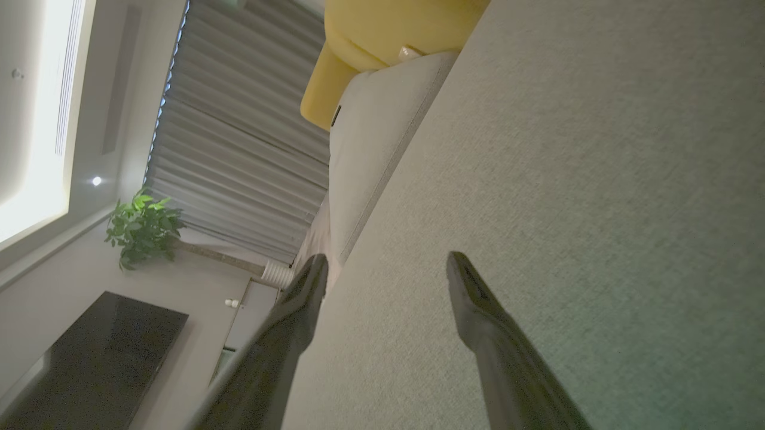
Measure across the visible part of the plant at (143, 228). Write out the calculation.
Actual span ≈ 70.2 cm
Edges: (135, 195), (150, 257)
Span in pixels = √((150 − 135)² + (257 − 195)²) = 64 px
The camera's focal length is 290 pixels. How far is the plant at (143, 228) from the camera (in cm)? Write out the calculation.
Distance = focal length × actual span ÷ span in pixels = 290 × 70.2 ÷ 64 = 318.1 cm
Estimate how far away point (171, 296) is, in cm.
299.6
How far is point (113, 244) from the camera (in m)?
3.117
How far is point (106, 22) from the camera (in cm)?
235.0
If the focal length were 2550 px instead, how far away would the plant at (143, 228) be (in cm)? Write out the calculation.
Distance = focal length × actual span ÷ span in pixels = 2550 × 70.2 ÷ 64 = 2797.0 cm
